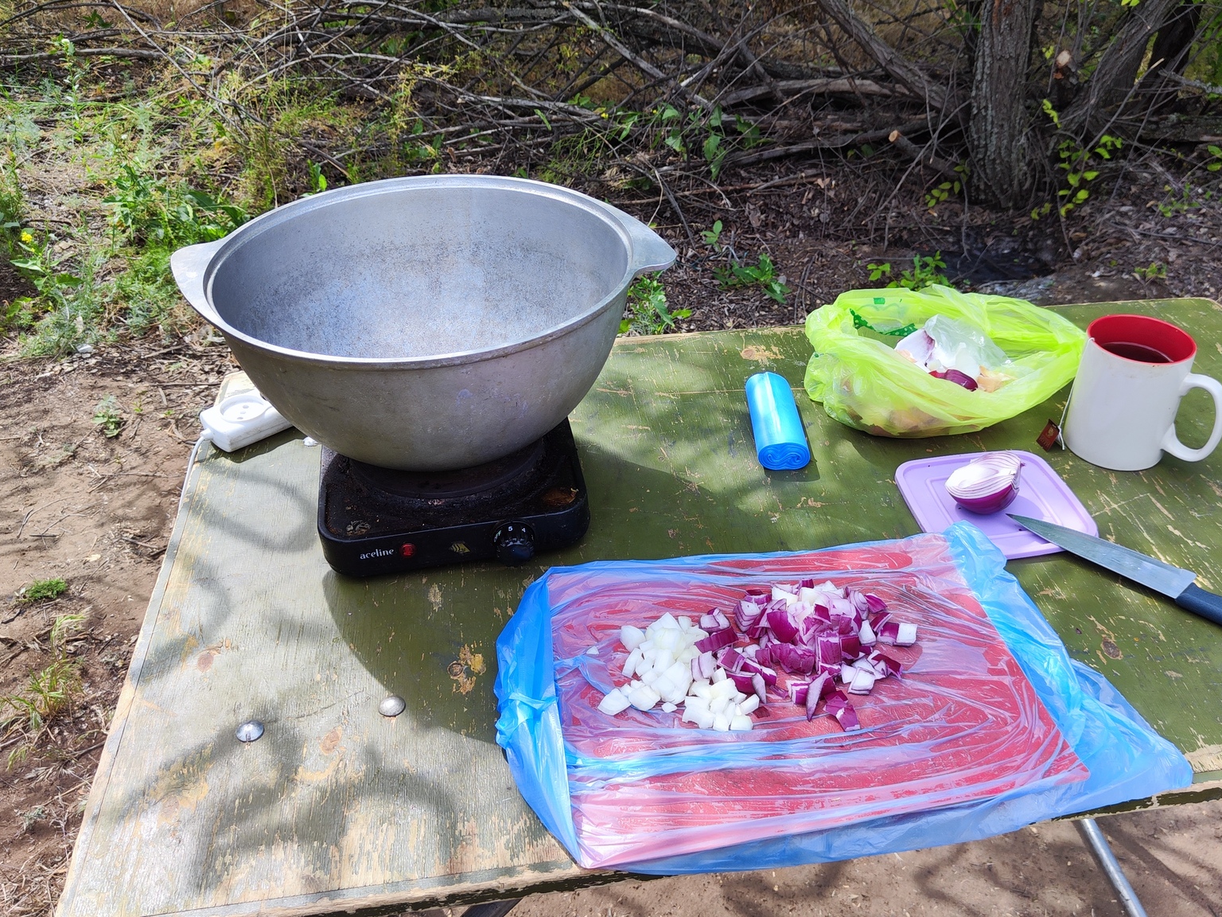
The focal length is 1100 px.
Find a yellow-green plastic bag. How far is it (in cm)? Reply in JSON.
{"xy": [904, 384], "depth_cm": 89.1}
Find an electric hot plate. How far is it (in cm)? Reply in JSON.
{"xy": [453, 508], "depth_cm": 76.3}
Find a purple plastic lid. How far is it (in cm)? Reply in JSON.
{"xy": [995, 524], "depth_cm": 83.5}
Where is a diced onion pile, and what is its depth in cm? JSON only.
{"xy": [760, 658], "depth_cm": 70.4}
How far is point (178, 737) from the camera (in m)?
0.676
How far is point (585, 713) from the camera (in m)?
0.675
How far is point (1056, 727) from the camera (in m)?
0.672
